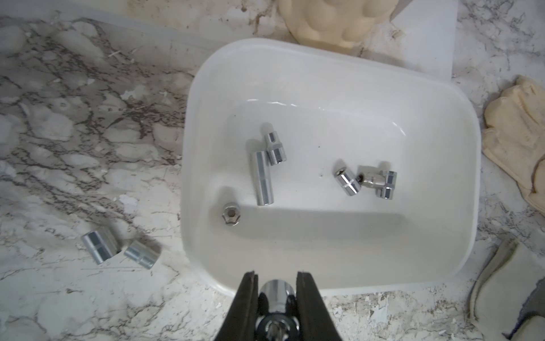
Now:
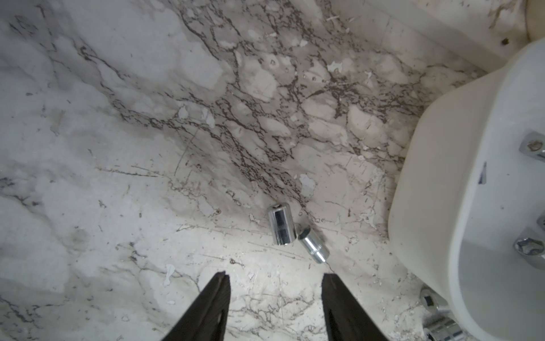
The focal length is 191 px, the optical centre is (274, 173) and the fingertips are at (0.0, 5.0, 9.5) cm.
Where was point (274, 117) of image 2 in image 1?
[78, 152]
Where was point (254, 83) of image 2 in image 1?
[48, 127]
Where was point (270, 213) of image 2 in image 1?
[83, 238]
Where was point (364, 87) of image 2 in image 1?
[162, 105]
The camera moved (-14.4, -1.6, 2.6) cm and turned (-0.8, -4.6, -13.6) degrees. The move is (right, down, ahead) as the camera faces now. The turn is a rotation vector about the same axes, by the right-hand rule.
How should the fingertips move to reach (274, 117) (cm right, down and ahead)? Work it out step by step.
In image 1: (78, 152)
Lens distortion: small
Without the rotation = (78, 152) rotated by (0.8, 4.6, 13.6) degrees = (116, 110)
Shift in x = 116 - 274 = -158 px
Pixels from centre = 116 - 274 = -158 px
Depth = (focal length * move right - pixels from centre * move ahead) / shift = (191 * (-14.4) - (-158) * 2.6) / (-158) = (-2750.4 - (-410.8)) / (-158) = -2339.6 / (-158) = 14.8 cm
Right of the camera ≈ 0.0 cm
Down from the camera ≈ -4.1 cm
Offset = (right, down, depth) - fingertips = (0.0, -4.1, 14.8) - (0.0, 5.0, 9.5) = (0.0, -9.1, 5.3) cm
Is that point where the fingertips would close? no
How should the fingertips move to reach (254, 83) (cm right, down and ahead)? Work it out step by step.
In image 1: (48, 127)
Lens distortion: small
Without the rotation = (48, 127) rotated by (0.8, 4.6, 13.6) degrees = (96, 82)
Shift in x = 96 - 254 = -158 px
Pixels from centre = 96 - 274 = -178 px
Depth = (focal length * move right - pixels from centre * move ahead) / shift = (191 * (-14.4) - (-178) * 2.6) / (-158) = (-2750.4 - (-462.8)) / (-158) = -2287.6 / (-158) = 14.5 cm
Right of the camera ≈ -1.5 cm
Down from the camera ≈ -6.4 cm
Offset = (right, down, depth) - fingertips = (-1.5, -6.4, 14.5) - (0.0, 5.0, 9.5) = (-1.5, -11.4, 5.0) cm
Is that point where the fingertips would close? no
